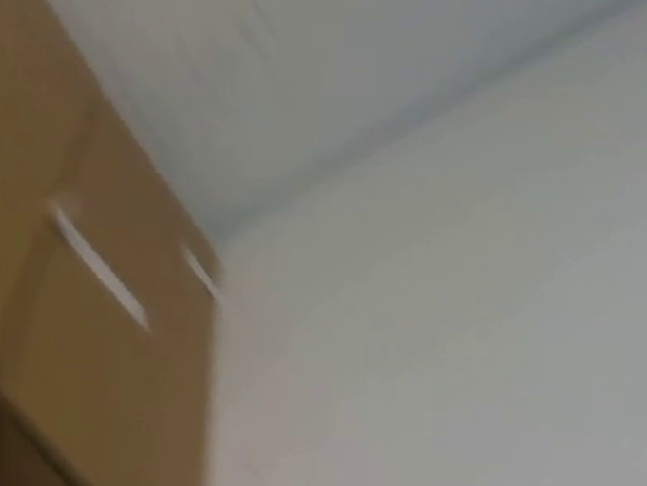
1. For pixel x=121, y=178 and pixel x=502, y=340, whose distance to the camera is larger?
Pixel x=121, y=178.
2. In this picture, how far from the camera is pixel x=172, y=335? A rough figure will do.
58 centimeters.
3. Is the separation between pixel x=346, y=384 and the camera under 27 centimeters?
No.
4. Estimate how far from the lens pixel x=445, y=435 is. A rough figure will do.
45 centimeters.
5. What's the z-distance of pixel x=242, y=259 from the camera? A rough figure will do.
74 centimeters.
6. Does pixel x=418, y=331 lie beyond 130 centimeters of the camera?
No.
